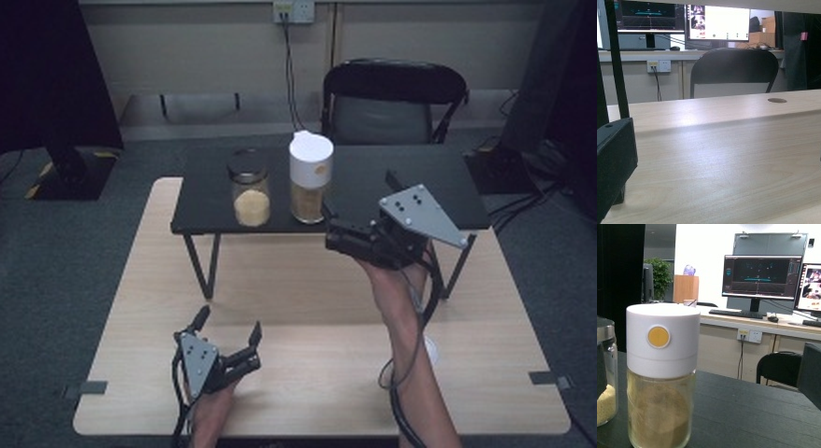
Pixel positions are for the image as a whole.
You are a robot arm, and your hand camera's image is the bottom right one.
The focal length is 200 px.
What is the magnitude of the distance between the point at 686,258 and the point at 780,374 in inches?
172.22

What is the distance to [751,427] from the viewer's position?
23.0 centimetres

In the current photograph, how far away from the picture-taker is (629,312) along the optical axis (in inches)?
5.55

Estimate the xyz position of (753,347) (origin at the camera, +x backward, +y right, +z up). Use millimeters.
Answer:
(-1537, 317, -85)

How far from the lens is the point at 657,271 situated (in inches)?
174.84

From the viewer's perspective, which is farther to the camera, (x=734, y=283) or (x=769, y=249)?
(x=769, y=249)

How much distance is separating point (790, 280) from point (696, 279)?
3.131 m

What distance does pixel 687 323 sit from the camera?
0.472 feet

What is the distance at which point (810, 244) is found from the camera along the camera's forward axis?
398.6cm

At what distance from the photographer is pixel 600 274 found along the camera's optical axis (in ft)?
4.457

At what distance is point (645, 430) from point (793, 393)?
23.4cm

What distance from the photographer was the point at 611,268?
137.8 centimetres

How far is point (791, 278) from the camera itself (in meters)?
1.690

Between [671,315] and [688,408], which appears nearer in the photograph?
[671,315]

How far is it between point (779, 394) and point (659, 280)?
14.803ft

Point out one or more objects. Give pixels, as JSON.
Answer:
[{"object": "glass jar", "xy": [659, 378]}]

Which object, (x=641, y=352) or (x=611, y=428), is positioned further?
(x=611, y=428)

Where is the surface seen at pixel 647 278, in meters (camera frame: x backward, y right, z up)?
(-2.069, -0.646, 0.606)
